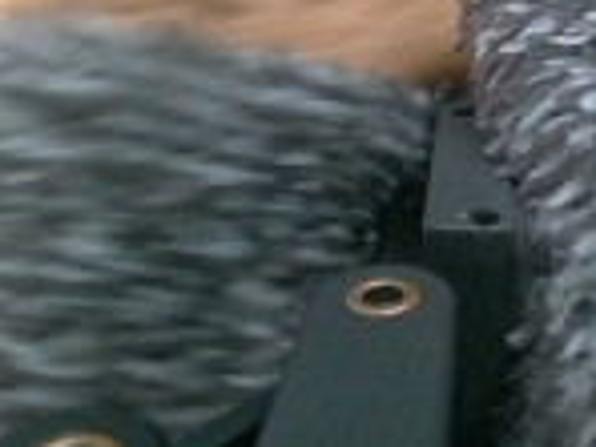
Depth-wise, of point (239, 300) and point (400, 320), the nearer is point (400, 320).
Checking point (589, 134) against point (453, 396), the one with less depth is point (453, 396).
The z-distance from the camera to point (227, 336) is 100 millimetres.
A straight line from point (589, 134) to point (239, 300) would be 42 millimetres long.
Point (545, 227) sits 86 millimetres from the camera.
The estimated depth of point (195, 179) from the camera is 101 millimetres.
